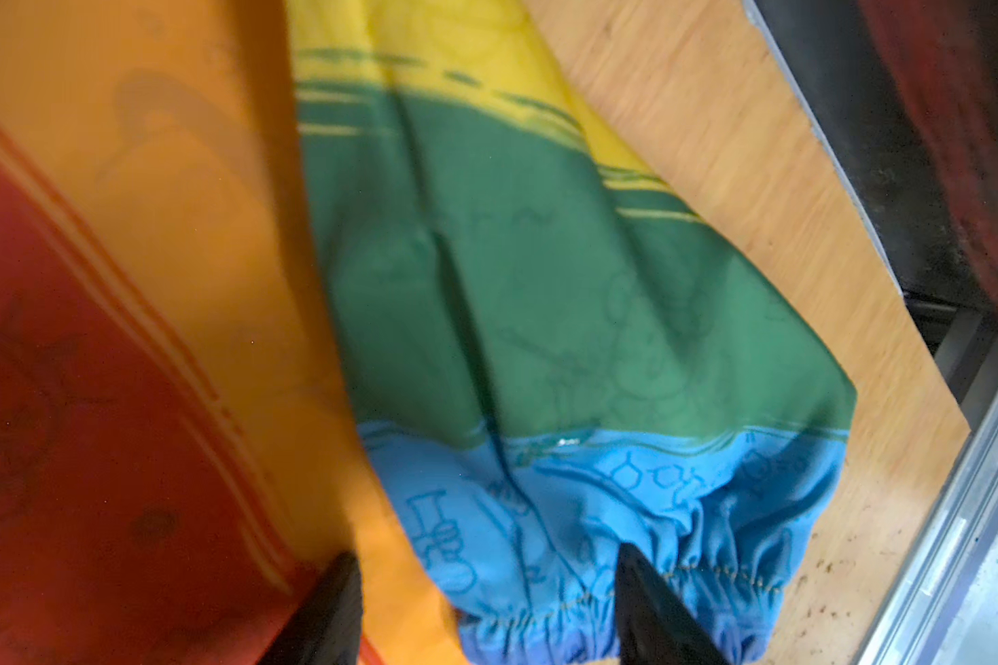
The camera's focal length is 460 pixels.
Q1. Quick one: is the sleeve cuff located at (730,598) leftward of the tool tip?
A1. no

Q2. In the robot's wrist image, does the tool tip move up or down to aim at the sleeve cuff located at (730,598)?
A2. down

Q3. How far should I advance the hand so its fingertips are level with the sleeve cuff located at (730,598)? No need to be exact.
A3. about 11 millimetres

